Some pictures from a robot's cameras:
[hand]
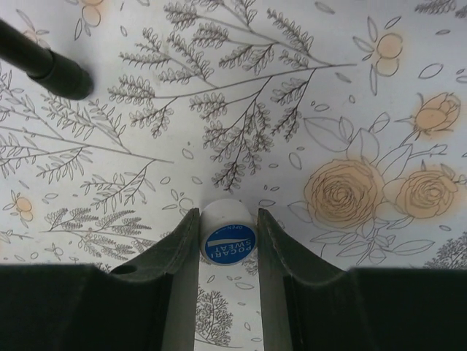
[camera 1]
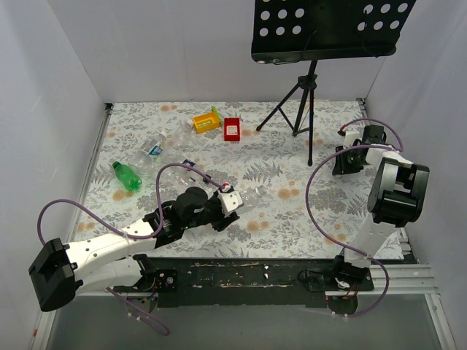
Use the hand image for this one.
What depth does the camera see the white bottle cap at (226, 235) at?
13.0 centimeters
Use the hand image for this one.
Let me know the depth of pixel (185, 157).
15.4 centimeters
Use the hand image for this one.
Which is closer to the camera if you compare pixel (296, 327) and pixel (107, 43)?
Pixel (296, 327)
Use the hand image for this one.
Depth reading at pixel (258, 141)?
14.6 centimeters
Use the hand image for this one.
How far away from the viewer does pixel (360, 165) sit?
14.3 centimeters
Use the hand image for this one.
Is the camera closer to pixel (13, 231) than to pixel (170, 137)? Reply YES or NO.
NO
